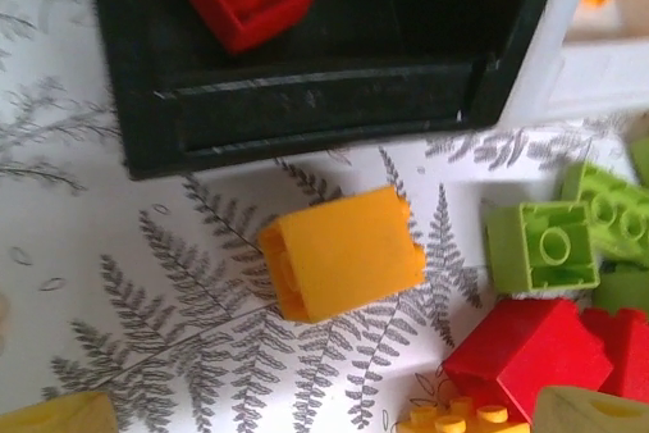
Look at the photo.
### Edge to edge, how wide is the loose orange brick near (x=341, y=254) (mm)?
approximately 31 millimetres

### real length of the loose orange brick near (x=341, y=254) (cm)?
approximately 4.8 centimetres

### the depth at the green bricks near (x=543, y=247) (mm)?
approximately 186 millimetres

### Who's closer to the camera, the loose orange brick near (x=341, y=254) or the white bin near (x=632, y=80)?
the loose orange brick

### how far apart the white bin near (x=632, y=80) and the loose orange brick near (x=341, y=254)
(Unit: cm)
approximately 13.3 centimetres

